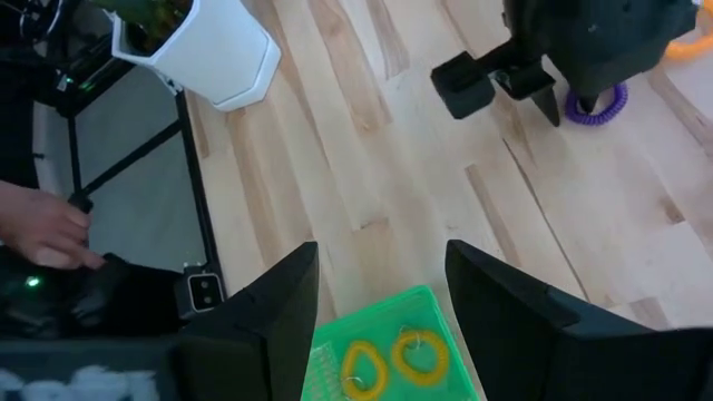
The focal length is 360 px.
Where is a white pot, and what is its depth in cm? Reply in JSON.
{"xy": [212, 50], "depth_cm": 38.8}
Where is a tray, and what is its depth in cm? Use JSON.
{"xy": [388, 355], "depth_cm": 35.1}
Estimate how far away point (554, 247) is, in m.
0.31
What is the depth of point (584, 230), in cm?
29.9
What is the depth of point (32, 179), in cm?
223.9
